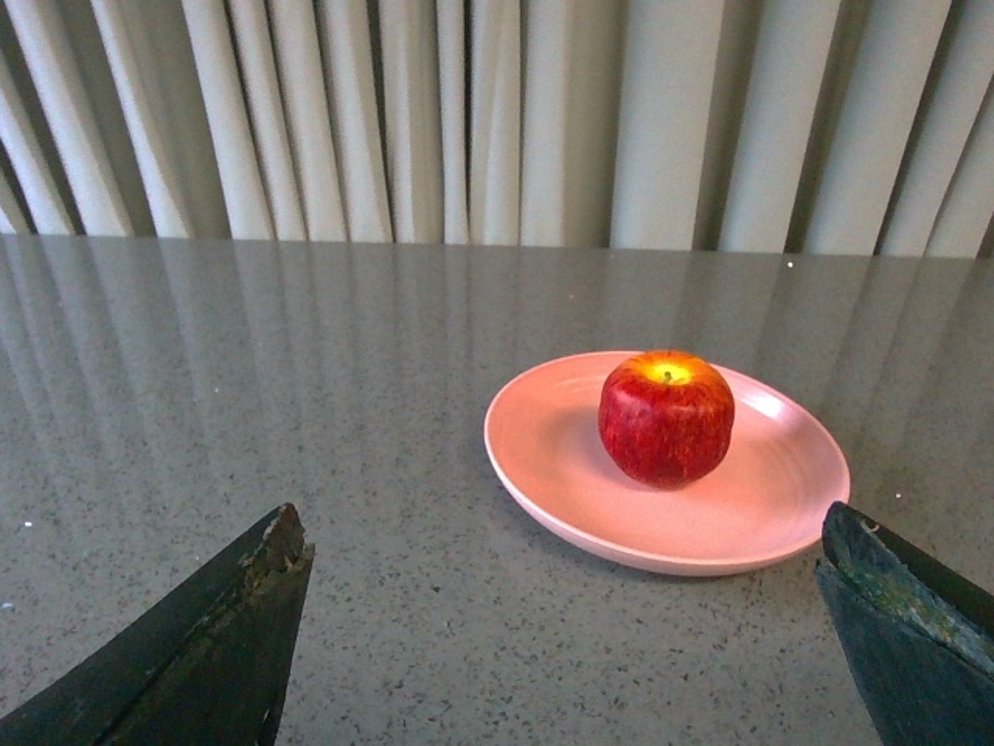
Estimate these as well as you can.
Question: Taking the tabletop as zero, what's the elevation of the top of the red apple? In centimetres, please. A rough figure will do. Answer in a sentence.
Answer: The top of the red apple is 7 cm above the tabletop.

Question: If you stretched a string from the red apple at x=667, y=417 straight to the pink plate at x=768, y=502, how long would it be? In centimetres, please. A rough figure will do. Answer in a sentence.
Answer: The straight-line distance between the red apple at x=667, y=417 and the pink plate at x=768, y=502 is 8 cm.

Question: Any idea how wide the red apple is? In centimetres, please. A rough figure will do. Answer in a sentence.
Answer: In reality, the red apple is 7 cm wide.

